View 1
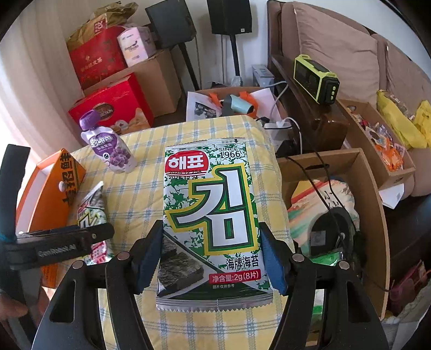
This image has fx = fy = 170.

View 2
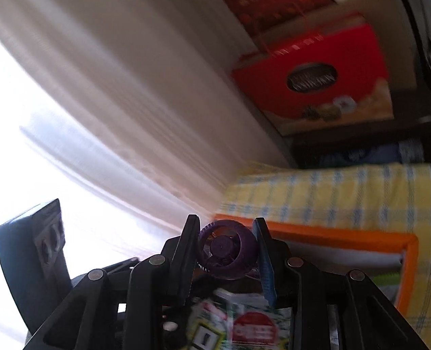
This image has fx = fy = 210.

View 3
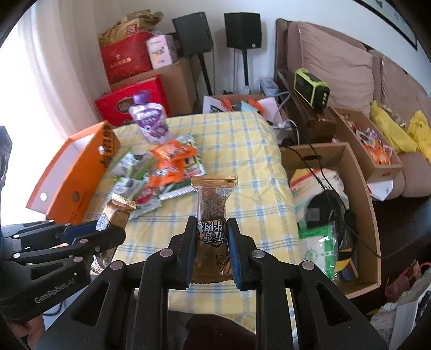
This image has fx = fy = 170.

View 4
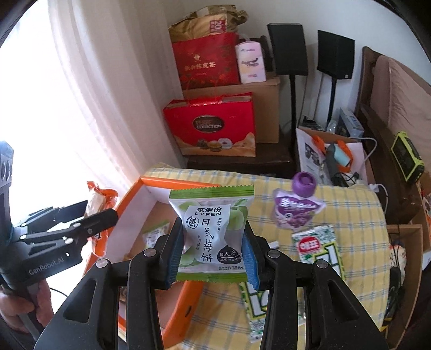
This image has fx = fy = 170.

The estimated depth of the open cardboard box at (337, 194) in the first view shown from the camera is 0.31 m.
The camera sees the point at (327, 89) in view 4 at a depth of 0.63 m.
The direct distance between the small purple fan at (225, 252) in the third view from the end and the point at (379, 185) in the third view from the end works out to 0.17 m.
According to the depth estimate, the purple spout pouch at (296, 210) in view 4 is 0.21 m from the camera.
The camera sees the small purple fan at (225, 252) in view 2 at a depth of 0.09 m.
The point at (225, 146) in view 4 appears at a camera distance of 0.63 m.
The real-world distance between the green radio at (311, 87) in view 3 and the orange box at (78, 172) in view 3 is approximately 0.60 m.
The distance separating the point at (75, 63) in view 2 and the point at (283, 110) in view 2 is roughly 0.44 m.
